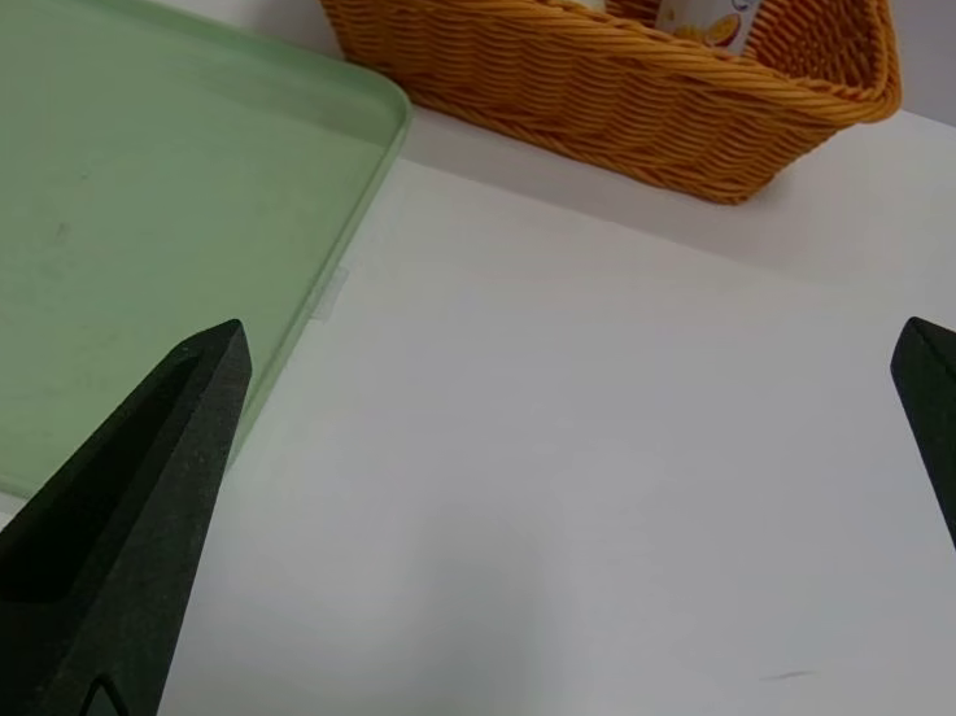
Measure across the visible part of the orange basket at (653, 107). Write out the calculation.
Real size ≈ 26.2 cm
Opposite edges: (346, 57), (896, 57)
Size in pixels = 896 - 346 = 550 px
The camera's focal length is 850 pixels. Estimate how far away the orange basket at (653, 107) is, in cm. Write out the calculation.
Depth = focal length × real size / size in pixels = 850 × 26.2 / 550 = 40.5 cm
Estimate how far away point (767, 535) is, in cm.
31.5
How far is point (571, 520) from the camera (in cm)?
30.0
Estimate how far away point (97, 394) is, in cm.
28.9
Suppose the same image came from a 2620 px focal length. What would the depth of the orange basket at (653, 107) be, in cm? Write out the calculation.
Depth = focal length × real size / size in pixels = 2620 × 26.2 / 550 = 124.8 cm
